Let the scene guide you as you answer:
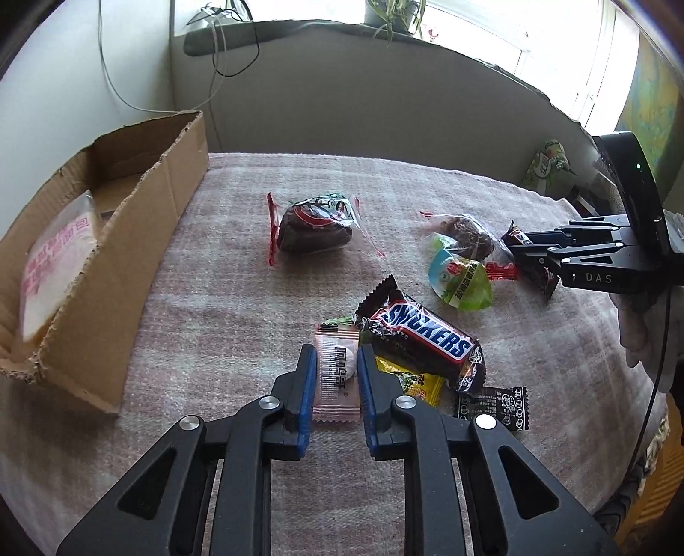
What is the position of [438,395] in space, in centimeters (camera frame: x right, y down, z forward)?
(5.0, 6.0, 12.0)

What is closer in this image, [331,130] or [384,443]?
[384,443]

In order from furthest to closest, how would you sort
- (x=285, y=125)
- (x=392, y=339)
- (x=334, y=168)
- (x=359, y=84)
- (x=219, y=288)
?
(x=285, y=125)
(x=359, y=84)
(x=334, y=168)
(x=219, y=288)
(x=392, y=339)

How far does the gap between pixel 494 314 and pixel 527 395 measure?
6.6cm

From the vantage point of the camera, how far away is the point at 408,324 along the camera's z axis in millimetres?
131

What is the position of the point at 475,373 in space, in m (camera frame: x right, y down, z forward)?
(0.073, 0.051, 0.123)

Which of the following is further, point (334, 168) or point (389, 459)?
point (334, 168)

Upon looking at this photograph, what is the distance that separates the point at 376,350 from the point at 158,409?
119 mm

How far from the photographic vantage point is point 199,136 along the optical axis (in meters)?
0.186

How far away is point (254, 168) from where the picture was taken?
240 millimetres

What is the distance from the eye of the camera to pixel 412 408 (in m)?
0.073

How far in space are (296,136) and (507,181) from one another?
2.339 feet

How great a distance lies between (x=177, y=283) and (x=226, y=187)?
0.360ft

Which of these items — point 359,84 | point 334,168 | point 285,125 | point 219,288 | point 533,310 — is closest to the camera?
point 219,288

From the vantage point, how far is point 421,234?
0.682 feet

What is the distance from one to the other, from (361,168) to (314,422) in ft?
0.796

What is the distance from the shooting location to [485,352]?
0.475 feet

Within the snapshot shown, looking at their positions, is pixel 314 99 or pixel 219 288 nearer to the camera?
pixel 219 288

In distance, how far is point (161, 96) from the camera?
1.290ft

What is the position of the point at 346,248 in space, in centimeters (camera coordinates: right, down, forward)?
(0.3, -2.1, 18.6)

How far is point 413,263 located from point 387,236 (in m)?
0.031

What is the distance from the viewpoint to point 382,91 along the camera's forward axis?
1.732 ft

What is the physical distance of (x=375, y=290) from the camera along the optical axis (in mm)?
148
